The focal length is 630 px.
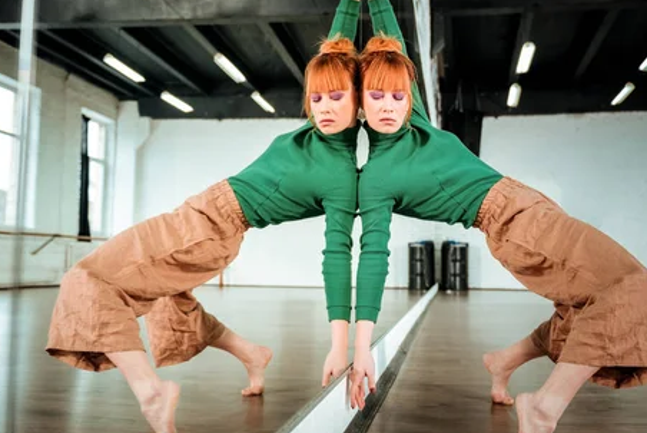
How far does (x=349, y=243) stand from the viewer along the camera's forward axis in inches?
51.2

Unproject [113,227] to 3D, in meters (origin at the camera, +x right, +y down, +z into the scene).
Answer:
(-0.36, 0.02, 1.10)

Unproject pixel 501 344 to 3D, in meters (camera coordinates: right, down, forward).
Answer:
(0.93, 0.67, 3.27)

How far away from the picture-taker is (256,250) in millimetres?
1549

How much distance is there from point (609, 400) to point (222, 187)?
135 cm

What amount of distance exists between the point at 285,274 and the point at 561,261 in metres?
0.70

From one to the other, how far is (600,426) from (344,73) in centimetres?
107

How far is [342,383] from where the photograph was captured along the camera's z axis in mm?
1324

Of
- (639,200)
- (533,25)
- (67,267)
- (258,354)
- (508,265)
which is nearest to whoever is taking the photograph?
(67,267)

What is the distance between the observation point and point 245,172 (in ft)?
4.39

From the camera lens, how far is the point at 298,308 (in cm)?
502

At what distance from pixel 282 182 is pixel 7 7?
71 cm

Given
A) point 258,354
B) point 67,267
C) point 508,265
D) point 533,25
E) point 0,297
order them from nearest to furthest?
point 0,297 → point 67,267 → point 508,265 → point 258,354 → point 533,25

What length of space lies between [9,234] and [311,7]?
7.17 ft

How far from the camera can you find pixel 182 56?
1.36 m

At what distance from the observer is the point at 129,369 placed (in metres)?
1.18

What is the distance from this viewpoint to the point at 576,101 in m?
11.1

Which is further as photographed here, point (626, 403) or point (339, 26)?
point (626, 403)

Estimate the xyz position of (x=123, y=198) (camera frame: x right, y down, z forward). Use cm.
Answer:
(-35, -3, 113)

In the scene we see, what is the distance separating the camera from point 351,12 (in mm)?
1545

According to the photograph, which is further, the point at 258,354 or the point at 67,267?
the point at 258,354

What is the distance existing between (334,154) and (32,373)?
143cm

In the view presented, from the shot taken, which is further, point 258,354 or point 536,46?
point 536,46
